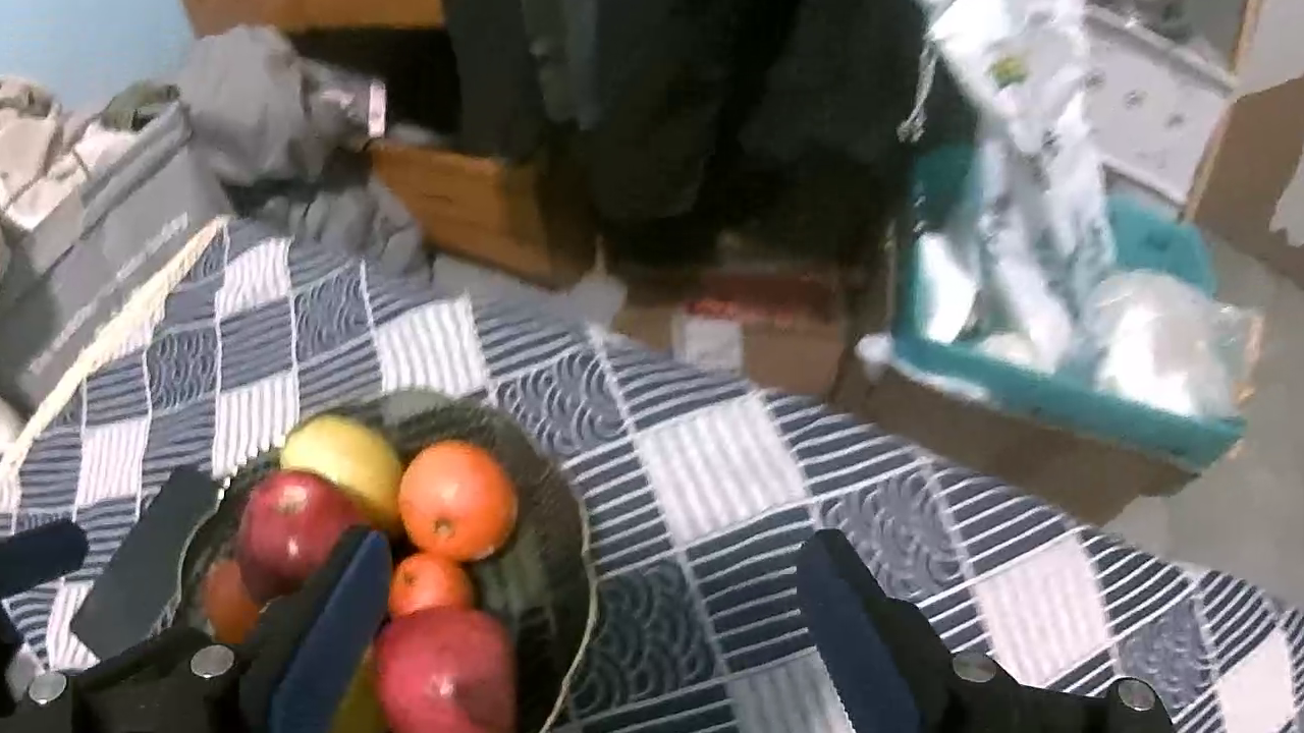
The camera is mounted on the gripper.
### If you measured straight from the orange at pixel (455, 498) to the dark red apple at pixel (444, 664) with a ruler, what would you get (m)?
About 0.094 meters

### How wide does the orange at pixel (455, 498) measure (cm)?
About 6.2 centimeters

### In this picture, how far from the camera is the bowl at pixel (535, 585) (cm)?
About 32.1 centimeters

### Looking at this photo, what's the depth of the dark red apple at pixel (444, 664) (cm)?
About 22.5 centimeters

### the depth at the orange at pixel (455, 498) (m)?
About 0.303 meters

